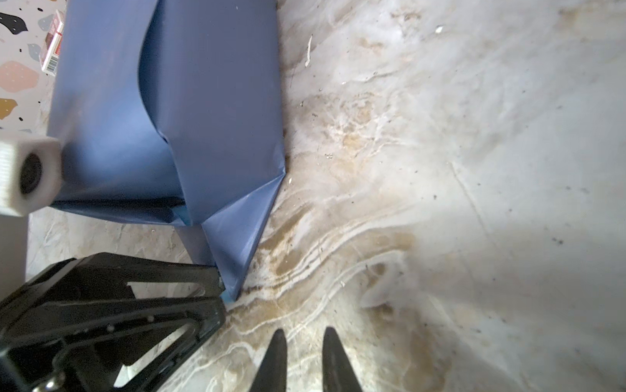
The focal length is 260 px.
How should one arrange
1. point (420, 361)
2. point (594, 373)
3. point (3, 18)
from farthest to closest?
point (3, 18) > point (420, 361) > point (594, 373)

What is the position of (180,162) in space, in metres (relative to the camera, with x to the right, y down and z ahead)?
(-0.054, -0.013, 0.103)

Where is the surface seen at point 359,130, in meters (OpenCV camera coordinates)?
(0.024, -0.032, 0.136)

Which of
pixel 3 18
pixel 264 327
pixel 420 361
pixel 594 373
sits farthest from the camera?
pixel 3 18

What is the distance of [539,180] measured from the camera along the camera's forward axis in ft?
0.320

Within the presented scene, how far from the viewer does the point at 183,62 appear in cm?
10.1

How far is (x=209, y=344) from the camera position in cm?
16.9

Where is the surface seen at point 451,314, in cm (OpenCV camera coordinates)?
(5.5, 4.4, 10.5)

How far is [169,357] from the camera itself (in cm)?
12.3

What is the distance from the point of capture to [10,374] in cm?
9.3

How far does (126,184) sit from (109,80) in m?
0.044

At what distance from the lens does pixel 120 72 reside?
0.097 m

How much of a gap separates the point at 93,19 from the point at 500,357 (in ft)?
0.757

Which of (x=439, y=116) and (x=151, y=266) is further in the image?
(x=151, y=266)

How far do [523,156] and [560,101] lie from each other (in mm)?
22

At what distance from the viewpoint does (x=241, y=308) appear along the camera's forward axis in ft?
0.523

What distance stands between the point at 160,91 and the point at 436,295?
0.132 meters

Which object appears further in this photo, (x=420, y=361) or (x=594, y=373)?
(x=420, y=361)

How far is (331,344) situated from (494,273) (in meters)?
0.067

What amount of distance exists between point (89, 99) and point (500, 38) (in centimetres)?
18.1

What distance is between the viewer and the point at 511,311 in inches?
3.79

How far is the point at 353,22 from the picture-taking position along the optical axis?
14.7cm

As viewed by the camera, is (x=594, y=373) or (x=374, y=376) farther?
(x=374, y=376)
